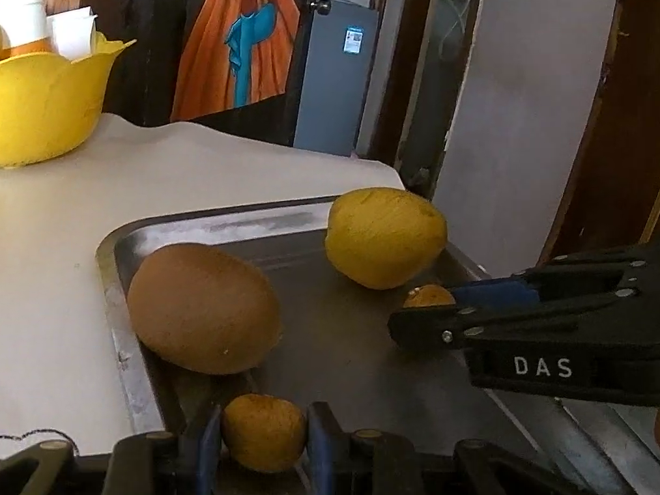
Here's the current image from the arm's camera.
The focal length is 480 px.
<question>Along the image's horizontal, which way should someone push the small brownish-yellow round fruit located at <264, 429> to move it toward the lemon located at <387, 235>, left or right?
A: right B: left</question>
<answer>A</answer>
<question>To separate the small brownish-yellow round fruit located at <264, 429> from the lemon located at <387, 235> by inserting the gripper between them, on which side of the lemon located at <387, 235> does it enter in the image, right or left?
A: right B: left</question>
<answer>B</answer>
